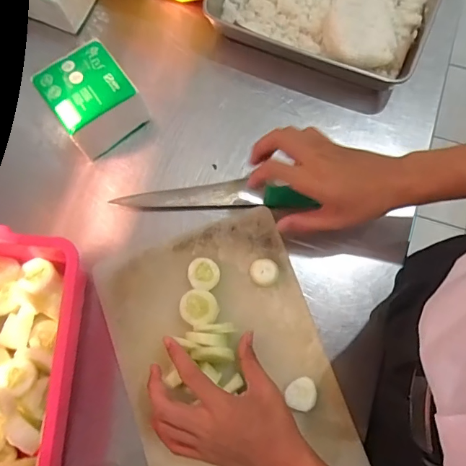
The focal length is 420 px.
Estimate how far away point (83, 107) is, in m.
0.496
